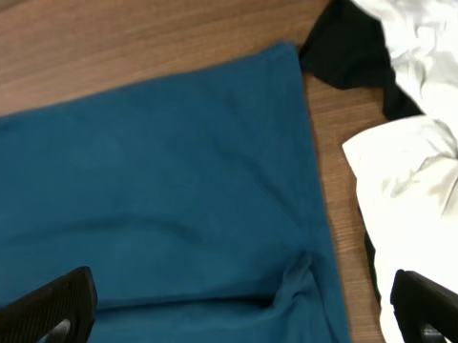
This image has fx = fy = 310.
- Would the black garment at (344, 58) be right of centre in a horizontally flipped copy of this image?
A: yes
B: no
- B
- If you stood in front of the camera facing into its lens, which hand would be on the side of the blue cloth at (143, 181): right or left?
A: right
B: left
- A
